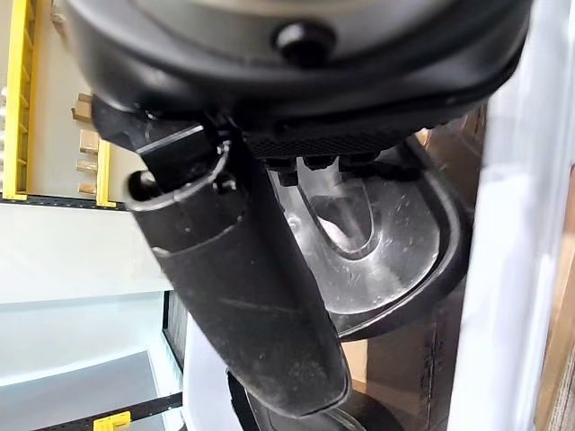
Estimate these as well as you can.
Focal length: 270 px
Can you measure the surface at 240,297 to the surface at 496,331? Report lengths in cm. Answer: about 12.0 centimeters
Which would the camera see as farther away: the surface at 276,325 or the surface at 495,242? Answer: the surface at 495,242
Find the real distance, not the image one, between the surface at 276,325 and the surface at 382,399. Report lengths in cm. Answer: about 22.8 centimeters
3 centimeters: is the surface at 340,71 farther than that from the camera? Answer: yes
